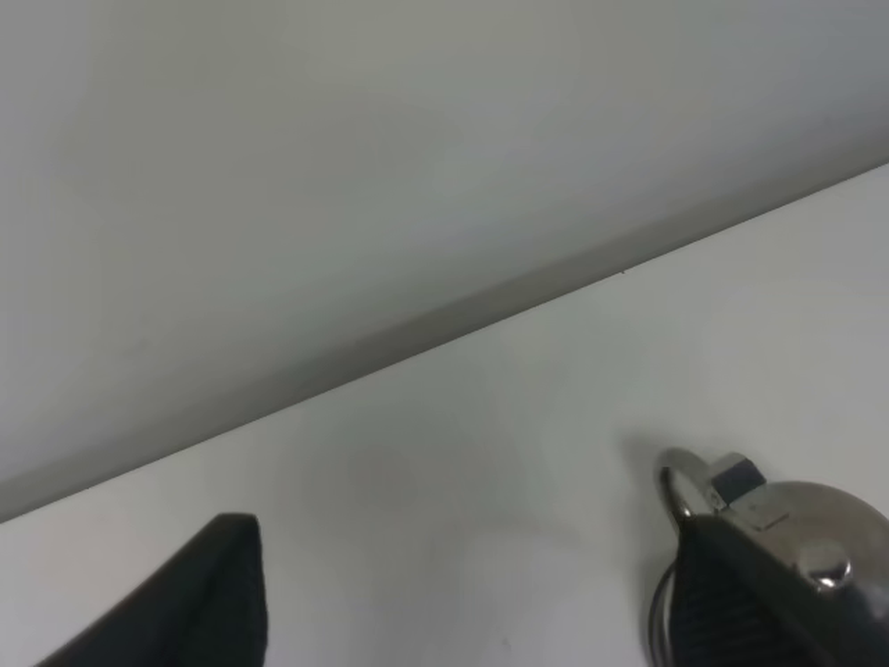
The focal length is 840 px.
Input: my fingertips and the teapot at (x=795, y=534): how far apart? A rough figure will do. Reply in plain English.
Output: Measured from the fingertips, the teapot at (x=795, y=534) is 21 cm away.
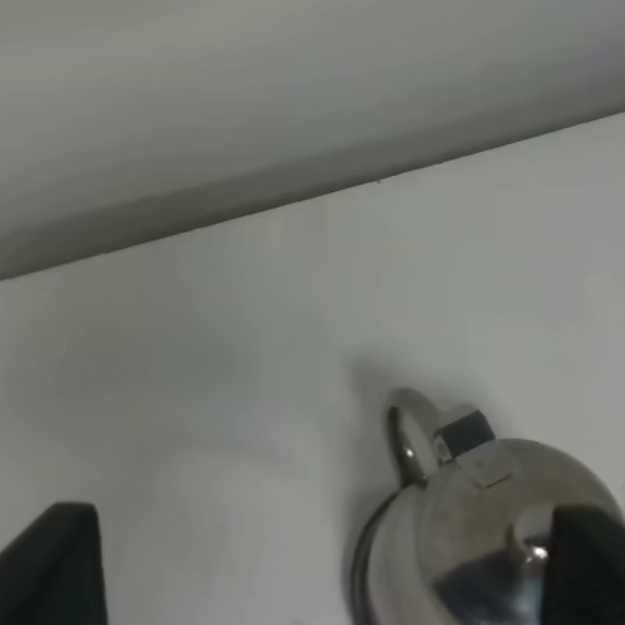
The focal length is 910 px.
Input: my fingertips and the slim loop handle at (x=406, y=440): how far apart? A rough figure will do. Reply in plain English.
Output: Measured from the fingertips, the slim loop handle at (x=406, y=440) is 27 cm away.
